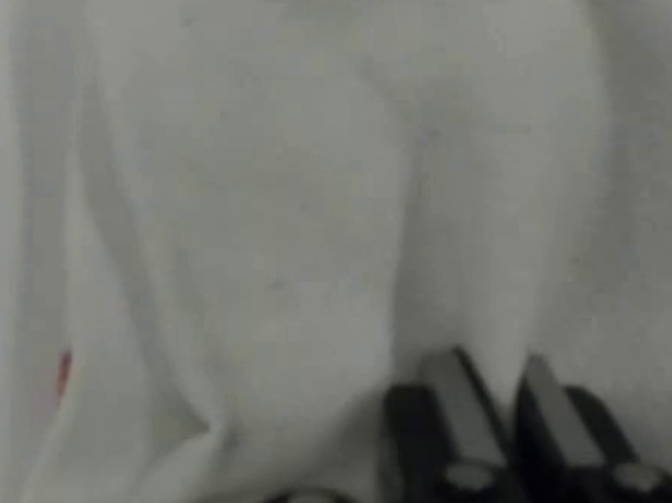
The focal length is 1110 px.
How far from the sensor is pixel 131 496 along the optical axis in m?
0.168

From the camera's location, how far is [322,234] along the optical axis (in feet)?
0.529

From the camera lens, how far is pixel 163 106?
15.8 centimetres

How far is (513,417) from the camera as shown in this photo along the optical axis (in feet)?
0.508

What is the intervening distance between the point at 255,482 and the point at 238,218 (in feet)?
0.131

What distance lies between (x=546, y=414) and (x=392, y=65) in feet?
0.174

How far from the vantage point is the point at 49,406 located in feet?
0.598

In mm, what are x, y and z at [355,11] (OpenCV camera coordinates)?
(3, -34, 158)

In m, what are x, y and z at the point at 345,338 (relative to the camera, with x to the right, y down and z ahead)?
(0.001, 0.013, 0.163)

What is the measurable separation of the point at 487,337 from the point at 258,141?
4.3 cm

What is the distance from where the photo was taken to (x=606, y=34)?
0.158 metres

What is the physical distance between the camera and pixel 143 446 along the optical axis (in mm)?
170

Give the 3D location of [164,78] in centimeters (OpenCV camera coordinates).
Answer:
(-2.4, -2.4, 15.8)

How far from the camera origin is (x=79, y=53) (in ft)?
0.579

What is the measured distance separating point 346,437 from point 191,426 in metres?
0.024

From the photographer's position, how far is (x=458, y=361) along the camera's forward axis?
0.165 metres

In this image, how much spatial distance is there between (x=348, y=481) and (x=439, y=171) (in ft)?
0.159

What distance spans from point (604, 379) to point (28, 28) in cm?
10.4
